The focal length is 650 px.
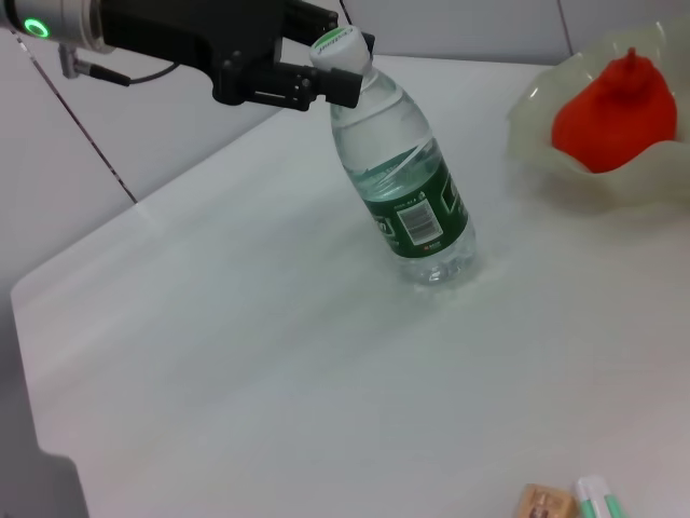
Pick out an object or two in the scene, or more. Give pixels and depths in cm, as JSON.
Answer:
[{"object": "bottle", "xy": [410, 187], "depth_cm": 43.7}]

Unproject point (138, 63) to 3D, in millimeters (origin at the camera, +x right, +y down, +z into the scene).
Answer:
(-274, -252, 844)

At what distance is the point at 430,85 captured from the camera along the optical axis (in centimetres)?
79.2

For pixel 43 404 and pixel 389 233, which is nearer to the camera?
pixel 389 233

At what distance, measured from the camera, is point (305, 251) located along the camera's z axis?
1.940 ft

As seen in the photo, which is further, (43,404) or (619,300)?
(43,404)

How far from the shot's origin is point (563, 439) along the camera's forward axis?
0.326m

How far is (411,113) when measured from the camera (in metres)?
0.430

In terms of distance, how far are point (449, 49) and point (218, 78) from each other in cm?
53.6

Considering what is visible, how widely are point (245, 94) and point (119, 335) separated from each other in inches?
13.07

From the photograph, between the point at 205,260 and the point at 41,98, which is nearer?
the point at 205,260

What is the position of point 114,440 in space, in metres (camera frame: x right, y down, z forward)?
(-0.174, 0.133, 0.484)

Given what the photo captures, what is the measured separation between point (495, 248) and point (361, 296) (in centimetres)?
10.6

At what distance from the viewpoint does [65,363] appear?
61.1cm

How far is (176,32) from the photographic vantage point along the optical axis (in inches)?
14.01

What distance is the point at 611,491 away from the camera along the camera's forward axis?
295 mm

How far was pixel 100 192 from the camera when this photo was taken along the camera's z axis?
870 mm

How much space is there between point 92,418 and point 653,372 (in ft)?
1.342
